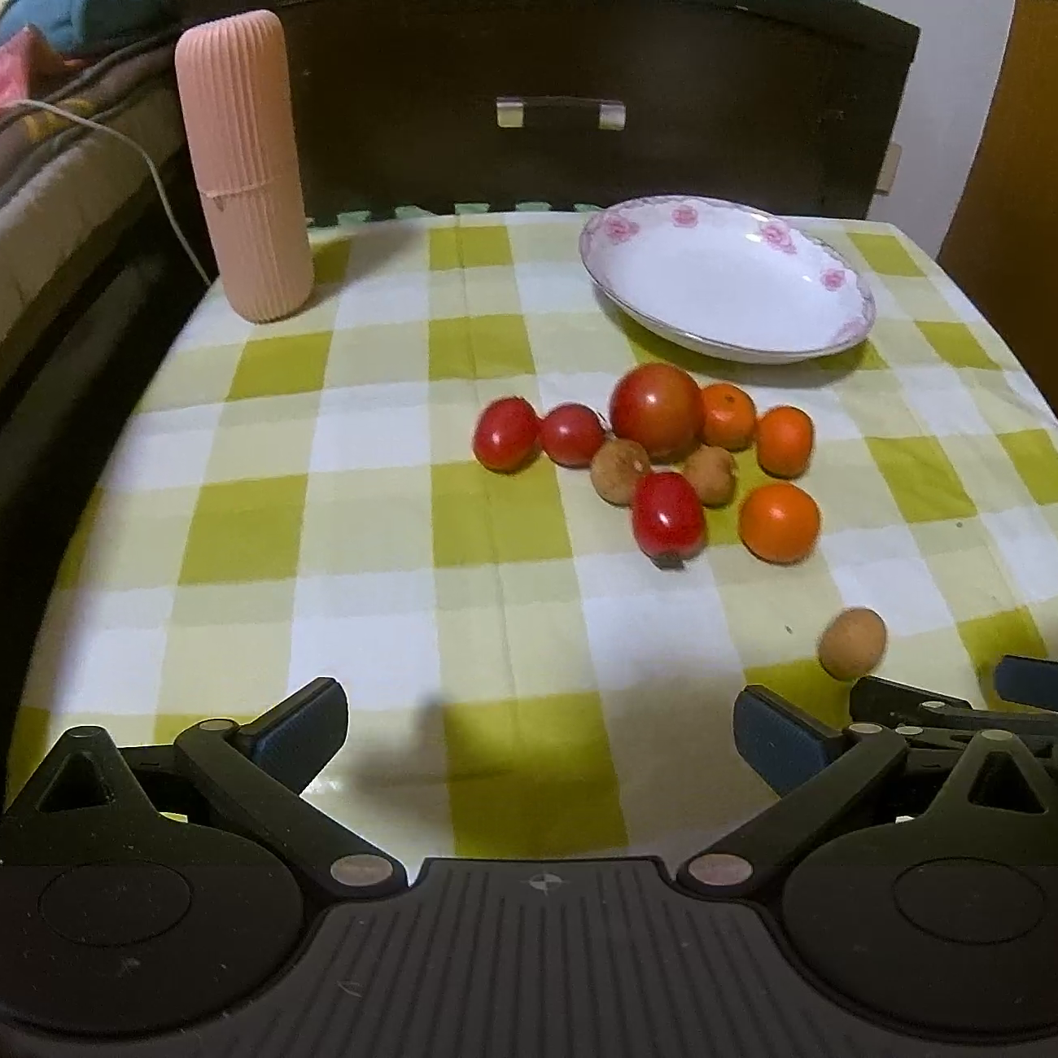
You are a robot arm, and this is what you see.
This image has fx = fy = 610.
To set a block down between the pink ribbed cylinder located at x=250, y=104 and the large tomato located at x=657, y=409 in the image, which side of the pink ribbed cylinder located at x=250, y=104 should it go on, left or right?
a. left b. right
Answer: b.
Sorting the large tomato located at x=657, y=409 and the pink ribbed cylinder located at x=250, y=104 by pixel x in descending order, which comes first, the large tomato located at x=657, y=409 or the pink ribbed cylinder located at x=250, y=104?
a. the pink ribbed cylinder b. the large tomato
Answer: b.
